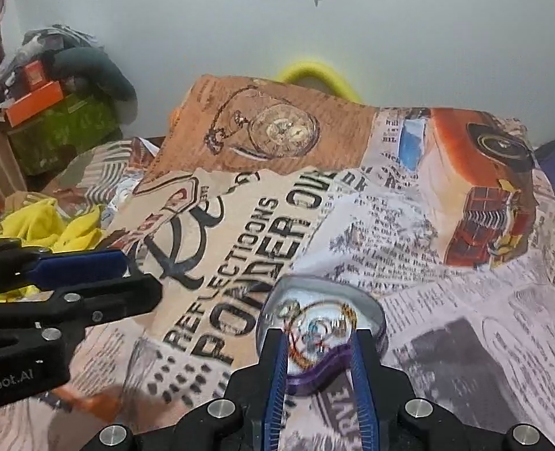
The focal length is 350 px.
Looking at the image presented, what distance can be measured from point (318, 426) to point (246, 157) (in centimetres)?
46.1

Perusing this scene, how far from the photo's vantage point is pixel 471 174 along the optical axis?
1.759ft

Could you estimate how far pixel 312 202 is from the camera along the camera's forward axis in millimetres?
410

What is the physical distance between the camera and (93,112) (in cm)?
153.4

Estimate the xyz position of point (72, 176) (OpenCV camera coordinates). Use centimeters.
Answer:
(-71.7, -18.1, 108.0)

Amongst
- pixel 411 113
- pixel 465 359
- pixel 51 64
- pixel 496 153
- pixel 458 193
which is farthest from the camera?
pixel 51 64

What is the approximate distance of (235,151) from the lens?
0.593 meters

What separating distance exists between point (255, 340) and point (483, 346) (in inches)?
7.48

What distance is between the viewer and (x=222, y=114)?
2.209 feet

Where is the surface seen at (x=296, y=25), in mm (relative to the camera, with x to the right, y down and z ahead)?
(58, -800, 1255)

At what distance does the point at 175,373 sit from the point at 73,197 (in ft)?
3.002

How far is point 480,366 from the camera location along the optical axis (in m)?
0.220

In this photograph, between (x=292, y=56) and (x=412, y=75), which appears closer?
(x=412, y=75)

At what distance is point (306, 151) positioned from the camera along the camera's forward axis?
60.8cm

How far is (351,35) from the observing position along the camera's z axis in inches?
48.03

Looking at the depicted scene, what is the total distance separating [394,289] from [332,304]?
0.228 feet

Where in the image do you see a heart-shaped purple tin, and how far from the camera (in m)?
(318, 372), 0.231 m

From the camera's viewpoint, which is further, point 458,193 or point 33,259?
point 458,193
